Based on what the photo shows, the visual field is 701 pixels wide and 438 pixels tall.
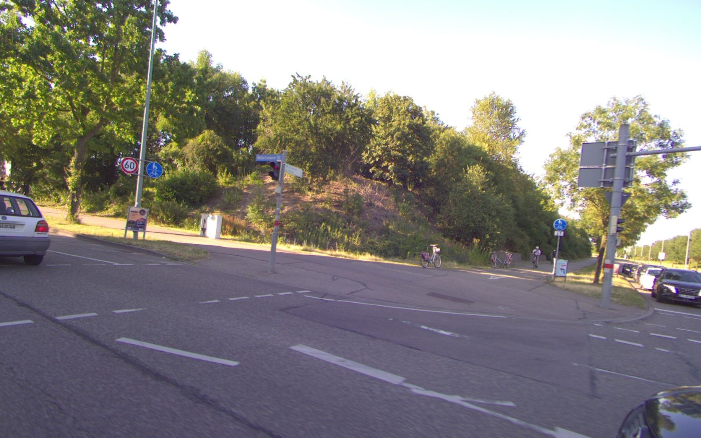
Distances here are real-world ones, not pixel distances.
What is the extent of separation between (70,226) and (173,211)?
7095 mm

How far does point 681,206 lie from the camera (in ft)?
63.7

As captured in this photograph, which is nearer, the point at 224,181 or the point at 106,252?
the point at 106,252

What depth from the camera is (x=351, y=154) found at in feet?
82.1

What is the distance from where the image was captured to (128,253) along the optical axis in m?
11.5

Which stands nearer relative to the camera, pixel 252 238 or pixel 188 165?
pixel 252 238

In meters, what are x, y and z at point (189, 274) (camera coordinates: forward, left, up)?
(9.24, 3.99, -1.32)

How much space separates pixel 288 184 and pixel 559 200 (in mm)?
17845

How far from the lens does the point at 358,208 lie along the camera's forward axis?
24924 mm

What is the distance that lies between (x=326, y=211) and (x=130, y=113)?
36.0 feet

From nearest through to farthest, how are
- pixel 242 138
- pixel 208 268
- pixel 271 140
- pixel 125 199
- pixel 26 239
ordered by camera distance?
pixel 26 239 → pixel 208 268 → pixel 271 140 → pixel 125 199 → pixel 242 138

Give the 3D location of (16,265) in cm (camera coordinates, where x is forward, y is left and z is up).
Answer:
(745, 669, -90)

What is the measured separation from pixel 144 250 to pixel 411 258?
13.2 metres

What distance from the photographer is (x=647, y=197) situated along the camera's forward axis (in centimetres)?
1950

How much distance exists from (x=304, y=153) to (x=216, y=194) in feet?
25.4

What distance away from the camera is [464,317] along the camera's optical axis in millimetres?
8654

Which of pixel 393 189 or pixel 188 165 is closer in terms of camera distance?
pixel 188 165

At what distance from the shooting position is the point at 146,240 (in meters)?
14.9

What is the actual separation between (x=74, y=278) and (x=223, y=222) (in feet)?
47.3

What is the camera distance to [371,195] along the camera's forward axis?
3057 centimetres

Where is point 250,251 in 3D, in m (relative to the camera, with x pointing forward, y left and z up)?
(15.21, 4.07, -1.28)

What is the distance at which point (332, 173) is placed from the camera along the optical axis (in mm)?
28634

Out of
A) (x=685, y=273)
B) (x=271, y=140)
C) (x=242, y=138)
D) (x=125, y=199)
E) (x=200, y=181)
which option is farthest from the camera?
(x=242, y=138)
